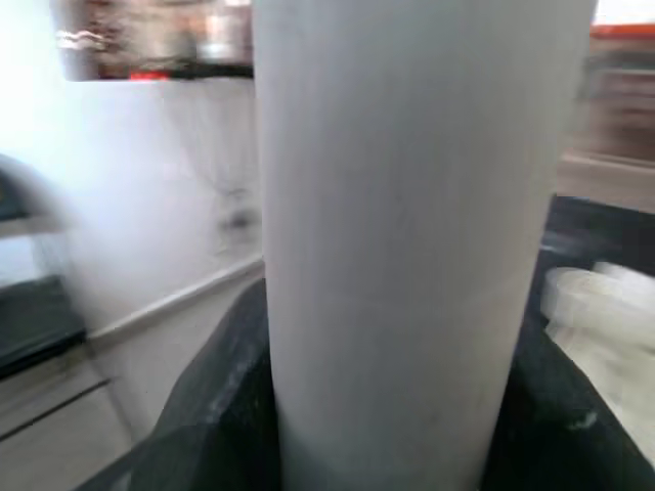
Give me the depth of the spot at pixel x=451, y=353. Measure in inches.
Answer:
Looks like 2.0 inches.
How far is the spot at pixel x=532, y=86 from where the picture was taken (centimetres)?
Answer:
It's roughly 4.9 centimetres from the lens.
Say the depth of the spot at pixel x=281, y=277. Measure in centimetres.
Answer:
Roughly 5.5 centimetres.
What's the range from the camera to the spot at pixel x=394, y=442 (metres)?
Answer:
0.055 metres from the camera.
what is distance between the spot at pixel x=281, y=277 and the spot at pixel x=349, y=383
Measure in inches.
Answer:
Best guess: 0.6 inches.
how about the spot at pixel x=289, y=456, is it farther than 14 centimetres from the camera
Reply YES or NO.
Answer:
NO
